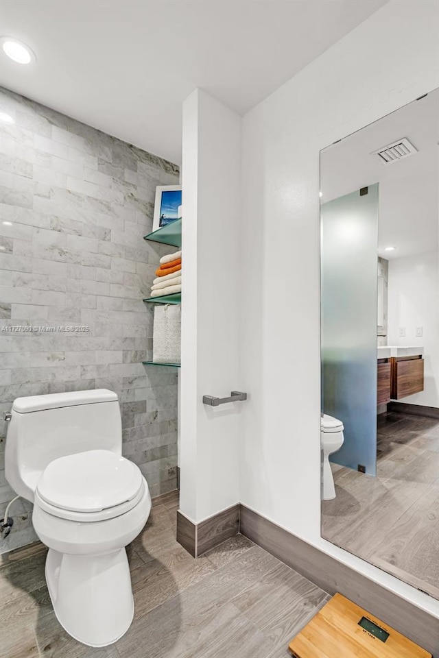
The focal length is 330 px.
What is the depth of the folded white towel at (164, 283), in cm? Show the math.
Opposite edges: (151, 288), (181, 279)
Real span ≈ 18.2 cm
Span in the image = √((181 − 151)² + (288 − 279)²) = 31 px
Depth = focal length × real span ÷ span in the image = 330 × 18.2 ÷ 31 = 193.7 cm
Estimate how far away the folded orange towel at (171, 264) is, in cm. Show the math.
Opposite edges: (160, 268), (181, 260)
Real span ≈ 13.7 cm
Span in the image = √((181 − 160)² + (268 − 260)²) = 22 px
Depth = focal length × real span ÷ span in the image = 330 × 13.7 ÷ 22 = 205.5 cm
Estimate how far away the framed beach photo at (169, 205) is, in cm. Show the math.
Opposite edges: (159, 186), (155, 230)
Real span ≈ 29.4 cm
Span in the image = √((159 − 155)² + (230 − 186)²) = 44 px
Depth = focal length × real span ÷ span in the image = 330 × 29.4 ÷ 44 = 220.5 cm
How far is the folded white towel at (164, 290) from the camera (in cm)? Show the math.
Opposite edges: (150, 294), (181, 288)
Real span ≈ 18.6 cm
Span in the image = √((181 − 150)² + (294 − 288)²) = 32 px
Depth = focal length × real span ÷ span in the image = 330 × 18.6 ÷ 32 = 191.8 cm
